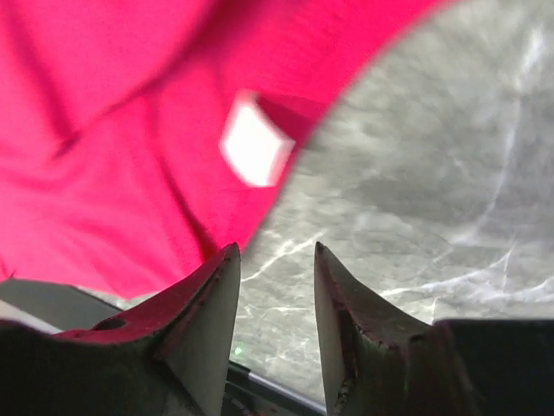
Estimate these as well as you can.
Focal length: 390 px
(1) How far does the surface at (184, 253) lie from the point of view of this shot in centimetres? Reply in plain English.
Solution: Roughly 23.1cm.
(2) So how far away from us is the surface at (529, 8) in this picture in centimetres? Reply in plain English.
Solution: 9.7cm, roughly.
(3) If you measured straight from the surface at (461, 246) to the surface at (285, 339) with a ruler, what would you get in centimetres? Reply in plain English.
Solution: That's roughly 15.0cm.
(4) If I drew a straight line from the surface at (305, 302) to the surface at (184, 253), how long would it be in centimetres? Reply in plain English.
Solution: Straight line: 7.7cm.
